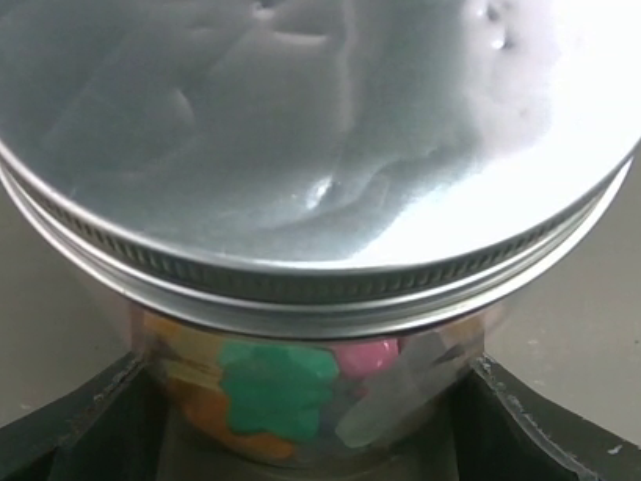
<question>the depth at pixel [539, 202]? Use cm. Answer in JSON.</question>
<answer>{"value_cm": 5.6}</answer>
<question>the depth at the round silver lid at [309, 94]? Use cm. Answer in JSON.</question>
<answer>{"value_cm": 6.3}</answer>
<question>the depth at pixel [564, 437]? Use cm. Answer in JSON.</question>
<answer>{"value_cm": 8.8}</answer>
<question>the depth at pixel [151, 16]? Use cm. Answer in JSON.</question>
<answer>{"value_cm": 6.8}</answer>
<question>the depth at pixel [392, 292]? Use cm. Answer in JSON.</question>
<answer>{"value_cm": 5.6}</answer>
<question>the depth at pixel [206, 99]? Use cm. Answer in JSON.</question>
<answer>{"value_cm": 6.2}</answer>
